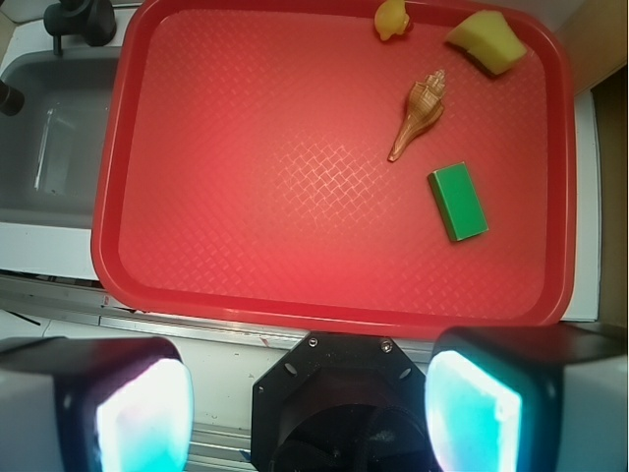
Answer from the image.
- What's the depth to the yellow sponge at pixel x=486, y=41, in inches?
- 10 in
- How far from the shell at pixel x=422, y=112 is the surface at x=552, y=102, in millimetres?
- 135 mm
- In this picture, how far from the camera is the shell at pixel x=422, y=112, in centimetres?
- 26 cm
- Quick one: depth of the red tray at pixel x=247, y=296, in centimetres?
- 28 cm
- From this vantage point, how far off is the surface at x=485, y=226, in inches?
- 10 in
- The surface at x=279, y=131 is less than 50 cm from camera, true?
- yes
